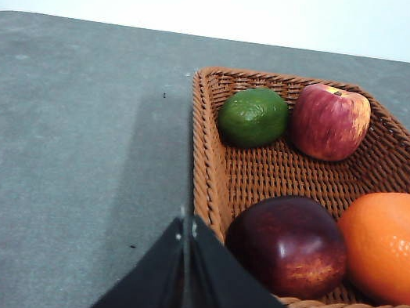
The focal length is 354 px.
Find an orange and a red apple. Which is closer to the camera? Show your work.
Orange: pixel (389, 245), depth: about 20.5 cm
Red apple: pixel (330, 121), depth: about 32.4 cm
Compare the depths: 20.5 < 32.4
Closer: orange
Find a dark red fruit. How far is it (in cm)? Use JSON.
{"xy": [287, 245], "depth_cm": 19.0}
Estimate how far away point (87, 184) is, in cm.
30.7
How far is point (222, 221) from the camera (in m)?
0.253
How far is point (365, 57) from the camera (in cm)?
73.6
